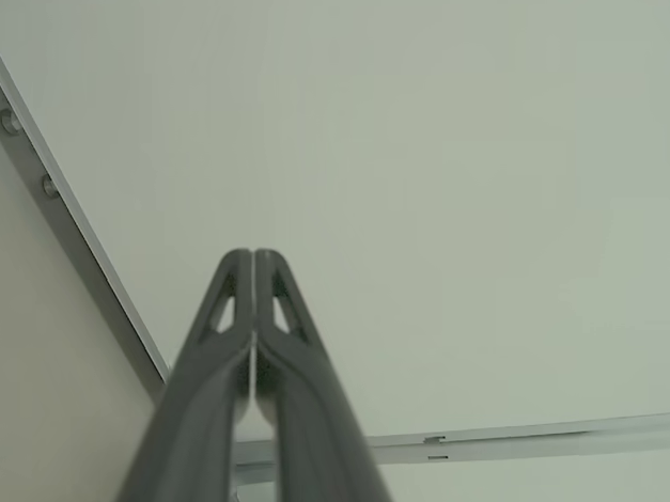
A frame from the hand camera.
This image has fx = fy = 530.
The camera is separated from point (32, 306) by 64.9 centimeters.
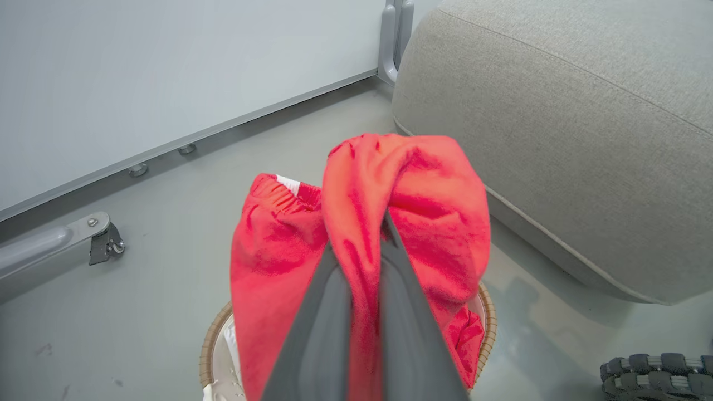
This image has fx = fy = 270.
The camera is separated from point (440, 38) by 42.2 centimeters.
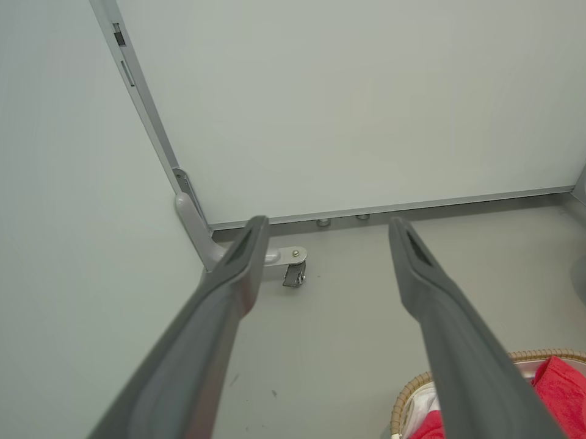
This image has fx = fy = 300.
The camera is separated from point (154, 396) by 5.7 centimeters.
